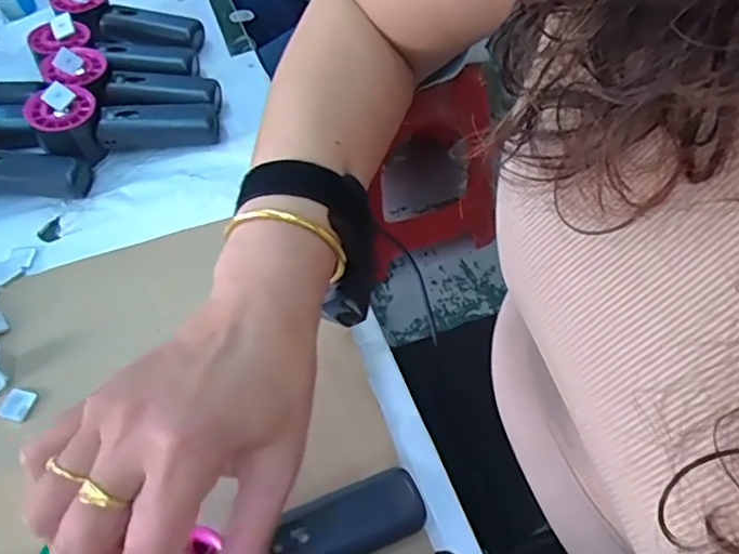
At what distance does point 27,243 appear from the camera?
0.503 m

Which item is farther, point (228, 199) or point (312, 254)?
point (228, 199)

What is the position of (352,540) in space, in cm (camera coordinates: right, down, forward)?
(-0.9, 14.1, 32.5)

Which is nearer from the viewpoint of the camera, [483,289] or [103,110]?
[103,110]

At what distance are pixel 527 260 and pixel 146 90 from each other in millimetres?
454

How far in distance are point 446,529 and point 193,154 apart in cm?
38.1

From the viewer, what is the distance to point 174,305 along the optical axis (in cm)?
45.9

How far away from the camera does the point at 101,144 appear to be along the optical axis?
0.543 m

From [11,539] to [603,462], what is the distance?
346 millimetres

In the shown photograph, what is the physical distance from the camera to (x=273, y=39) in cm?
90.4

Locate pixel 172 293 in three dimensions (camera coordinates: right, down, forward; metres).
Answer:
(-0.152, 0.013, 0.465)

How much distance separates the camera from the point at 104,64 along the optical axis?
0.564 meters

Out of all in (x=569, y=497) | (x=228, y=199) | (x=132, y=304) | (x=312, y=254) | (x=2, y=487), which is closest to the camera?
(x=312, y=254)

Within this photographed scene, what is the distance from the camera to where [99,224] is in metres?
0.510

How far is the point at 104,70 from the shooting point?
0.562 m

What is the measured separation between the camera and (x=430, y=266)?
54.39 inches

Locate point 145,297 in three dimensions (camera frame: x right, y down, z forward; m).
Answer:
(-0.172, 0.015, 0.464)

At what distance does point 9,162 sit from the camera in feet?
1.689

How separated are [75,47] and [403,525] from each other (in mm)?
521

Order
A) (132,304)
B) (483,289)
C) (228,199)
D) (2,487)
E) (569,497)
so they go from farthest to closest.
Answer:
(483,289)
(228,199)
(132,304)
(2,487)
(569,497)

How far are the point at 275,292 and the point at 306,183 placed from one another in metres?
0.070

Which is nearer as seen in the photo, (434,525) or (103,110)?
(434,525)

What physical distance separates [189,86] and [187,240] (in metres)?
0.166
